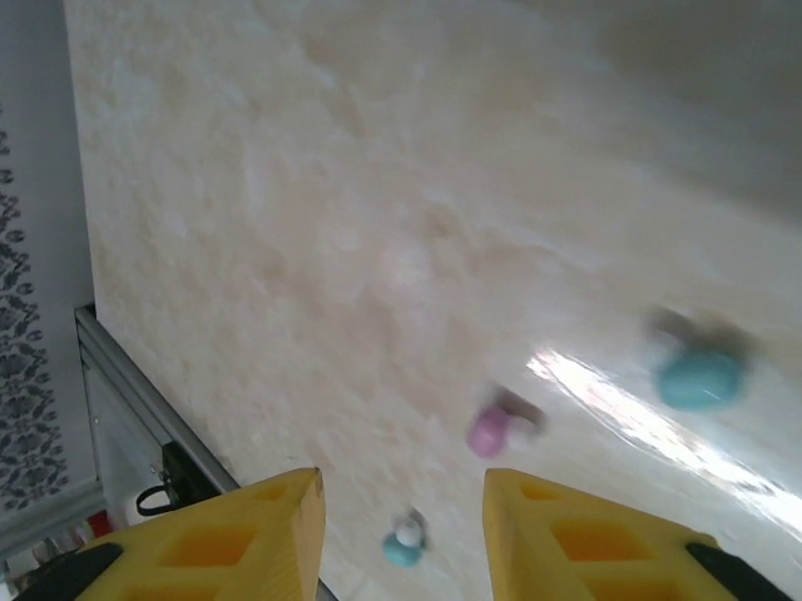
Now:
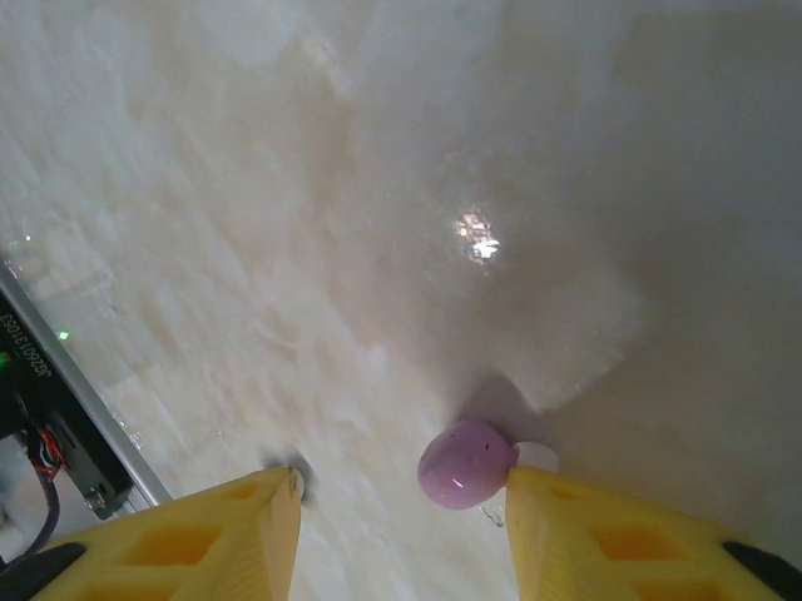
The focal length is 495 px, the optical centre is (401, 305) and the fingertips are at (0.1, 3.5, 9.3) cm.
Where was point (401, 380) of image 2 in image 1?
[448, 428]
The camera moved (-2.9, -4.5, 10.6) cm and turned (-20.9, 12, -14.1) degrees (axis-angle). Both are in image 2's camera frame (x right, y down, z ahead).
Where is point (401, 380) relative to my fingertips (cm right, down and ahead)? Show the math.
Match in image 1: (448, 428)
Lens distortion: small
Without the rotation = (448, 428) rotated by (20.9, -12, 14.1) degrees = (335, 241)
Disparity in y = 241 - 380 = -139 px
Pixels from centre = 241 - 305 = -64 px
Depth = (focal length × move down - pixels from centre × move ahead) / disparity = (495 × (-4.5) - (-64) × 10.6) / (-139) = (-2227.5 - (-678.4)) / (-139) = -1549.1 / (-139) = 11.1 cm
Right of the camera = (x - centre x) × depth / focal length = (401 - 401) × 11.1 / 495 = 0.0 cm
Down from the camera = (y - centre y) × depth / focal length = (380 - 305) × 11.1 / 495 = 1.7 cm
From the fingertips = (right, down, depth) - fingertips = (0.0, 1.7, 11.1) - (0.1, 3.5, 9.3) = (-0.1, -1.8, 1.8) cm
Between the fingers? no
